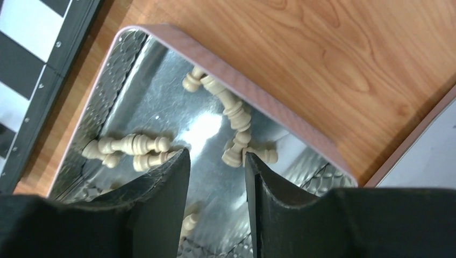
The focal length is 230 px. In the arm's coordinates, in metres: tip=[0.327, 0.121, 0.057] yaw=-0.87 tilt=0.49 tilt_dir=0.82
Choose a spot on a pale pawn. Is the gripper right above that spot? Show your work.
Pale pawn: pixel (232, 157)
Where the gripper would land: (222, 130)
Error right in the picture: about 0.008 m
Error up in the picture: about -0.017 m
Picture right, in the arm's axes = (cos(yaw), sin(yaw)) = (cos(-0.87), sin(-0.87)) = (0.645, -0.764)
Picture up, in the arm's axes = (-sin(yaw), cos(yaw)) = (0.764, 0.645)
Move = error right * picture right + error up * picture up = 0.008 * (0.645, -0.764) + (-0.017) * (0.764, 0.645) = (-0.008, -0.017) m
Goal = tip + move = (0.327, 0.121) + (-0.008, -0.017) = (0.319, 0.104) m
Length of the move = sqrt((-0.008)^2 + (-0.017)^2) = 0.019 m
Lined up (within 0.02 m)? 0.019 < 0.02, so yes
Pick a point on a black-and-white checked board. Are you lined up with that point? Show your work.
Black-and-white checked board: pixel (44, 25)
Where the gripper would land: (222, 130)
Error right in the picture: about -0.115 m
Error up in the picture: about 0.080 m
Picture right, in the arm's axes = (cos(yaw), sin(yaw)) = (cos(-0.87), sin(-0.87)) = (0.645, -0.764)
Picture up, in the arm's axes = (-sin(yaw), cos(yaw)) = (0.764, 0.645)
Move = error right * picture right + error up * picture up = -0.115 * (0.645, -0.764) + 0.080 * (0.764, 0.645) = (-0.013, 0.139) m
Goal = tip + move = (0.327, 0.121) + (-0.013, 0.139) = (0.314, 0.260) m
Length of the move = sqrt((-0.013)^2 + 0.139^2) = 0.140 m
Lined up (within 0.02 m)? 0.140 >= 0.02, so no
